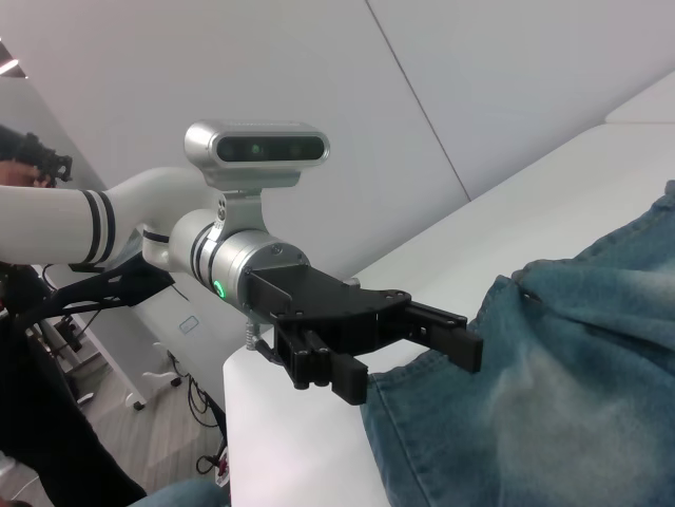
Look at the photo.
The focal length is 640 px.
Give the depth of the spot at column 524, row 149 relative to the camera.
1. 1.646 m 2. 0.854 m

2.

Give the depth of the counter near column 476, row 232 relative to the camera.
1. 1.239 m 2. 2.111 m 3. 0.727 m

3.

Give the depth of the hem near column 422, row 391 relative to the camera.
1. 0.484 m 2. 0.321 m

1.

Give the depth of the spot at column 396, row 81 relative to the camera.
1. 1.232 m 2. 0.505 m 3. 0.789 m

3.

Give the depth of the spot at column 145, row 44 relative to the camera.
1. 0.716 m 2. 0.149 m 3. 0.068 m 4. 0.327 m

1.

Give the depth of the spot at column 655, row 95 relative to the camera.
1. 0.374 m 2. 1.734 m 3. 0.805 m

3.

